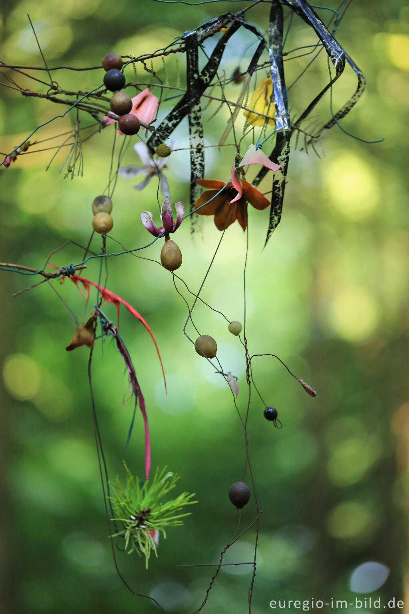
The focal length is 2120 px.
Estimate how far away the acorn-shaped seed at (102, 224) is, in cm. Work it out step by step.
Opposite edges: (102, 211), (102, 235)
Physical span: about 2.0 cm
Span in pixels = 235 - 211 = 24 px
Depth = focal length * physical span / span in pixels = 2120 * 2.0 / 24 = 176.7 cm
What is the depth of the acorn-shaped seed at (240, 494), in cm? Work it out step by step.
Opposite edges: (238, 481), (238, 509)
Physical span: about 2.4 cm
Span in pixels = 509 - 481 = 28 px
Depth = focal length * physical span / span in pixels = 2120 * 2.4 / 28 = 181.7 cm
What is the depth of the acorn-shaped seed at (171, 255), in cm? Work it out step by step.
Opposite edges: (170, 239), (170, 271)
Physical span: about 2.7 cm
Span in pixels = 271 - 239 = 32 px
Depth = focal length * physical span / span in pixels = 2120 * 2.7 / 32 = 178.9 cm
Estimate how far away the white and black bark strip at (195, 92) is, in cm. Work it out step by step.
Opposite edges: (234, 16), (152, 153)
Physical span: about 13.8 cm
Span in pixels = sqrt((234 - 152)^2 + (153 - 16)^2) = 160 px
Depth = focal length * physical span / span in pixels = 2120 * 13.8 / 160 = 182.8 cm
